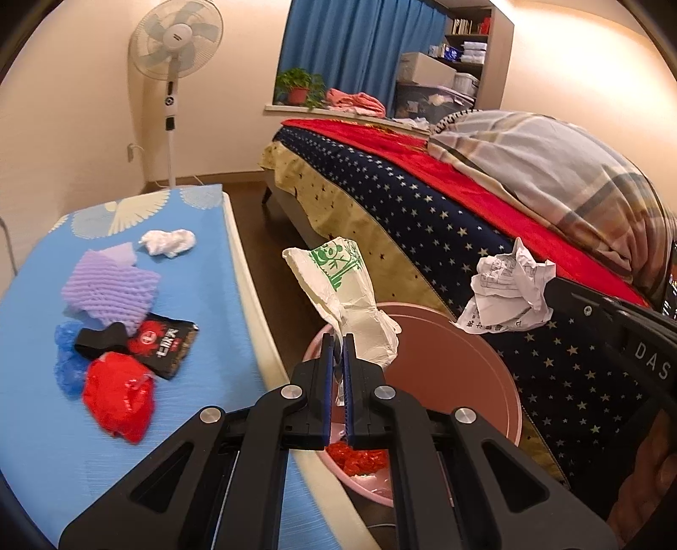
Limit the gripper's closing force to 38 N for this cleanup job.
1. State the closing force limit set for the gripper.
38 N
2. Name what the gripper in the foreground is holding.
A crumpled white wrapper with green print
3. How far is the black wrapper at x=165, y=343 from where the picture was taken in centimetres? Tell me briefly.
The depth of the black wrapper at x=165, y=343 is 20.9 centimeters.
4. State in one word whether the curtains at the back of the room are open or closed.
Closed
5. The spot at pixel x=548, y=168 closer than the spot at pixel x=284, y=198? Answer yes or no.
yes
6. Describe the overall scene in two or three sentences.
A bedroom is seen from a gripper's camera, with a blue-covered table on the left holding several crumpled wrappers and scraps. A bed with a star-patterned cover and a plaid bundle is on the right, with a round pink tub between the bed and the table. A fan, a potted plant and blue curtains are in the background.
